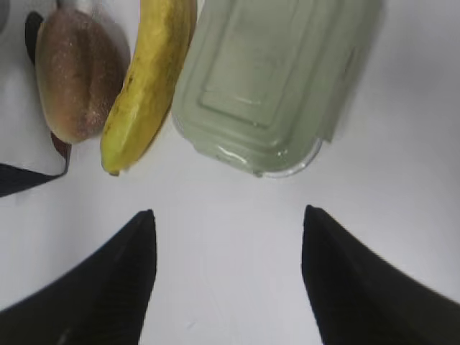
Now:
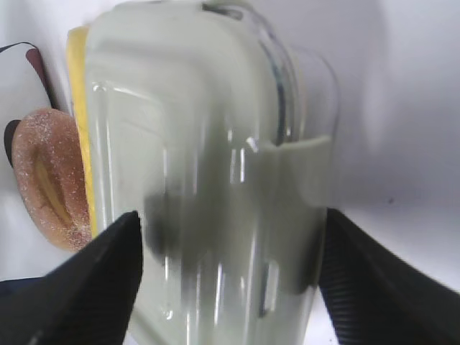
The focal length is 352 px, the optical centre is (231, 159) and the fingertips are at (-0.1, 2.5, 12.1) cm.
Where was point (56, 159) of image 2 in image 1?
[94, 45]
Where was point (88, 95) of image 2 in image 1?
out of view
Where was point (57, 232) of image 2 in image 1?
[74, 107]
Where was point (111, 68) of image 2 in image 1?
out of view
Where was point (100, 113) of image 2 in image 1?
out of view
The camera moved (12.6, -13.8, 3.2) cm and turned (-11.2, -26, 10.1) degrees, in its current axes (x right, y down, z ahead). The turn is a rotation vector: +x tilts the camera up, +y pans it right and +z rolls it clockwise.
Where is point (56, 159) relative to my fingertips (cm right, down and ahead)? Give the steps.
Match in image 1: (94, 45)
Lens distortion: small
With the camera's turn undone = (94, 45) rotated by (11.2, 26, -10.1) degrees = (232, -12)
Disparity in x = 232 - 56 = 176 px
Pixels from centre = 232 - 231 = 1 px
Depth = (focal length * move right - pixels from centre * move ahead) / disparity = (352 * 12.6 - 1 * 3.2) / 176 = (4435.2 - 3.2) / 176 = 4432 / 176 = 25.2 cm
Right of the camera = (x - centre x) * depth / focal length = (56 - 231) * 25.2 / 352 = -12.5 cm
Down from the camera = (y - centre y) * depth / focal length = (159 - 159) * 25.2 / 352 = 0.0 cm
From the fingertips = (right, down, depth) - fingertips = (-12.5, 0.0, 25.2) - (-0.1, 2.5, 12.1) = (-12.4, -2.5, 13.1) cm
Between the fingers? no
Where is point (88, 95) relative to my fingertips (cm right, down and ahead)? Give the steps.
Match in image 1: out of view, so can't triangulate
Estimated depth ~ 13.6 cm
Right of the camera = (x - centre x) * depth / focal length = (88 - 231) * 13.6 / 352 = -5.5 cm
Down from the camera = (y - centre y) * depth / focal length = (95 - 159) * 13.6 / 352 = -2.5 cm
From the fingertips = (right, down, depth) - fingertips = (-5.5, -2.5, 13.6) - (-0.1, 2.5, 12.1) = (-5.4, -5.0, 1.5) cm
Between the fingers? no
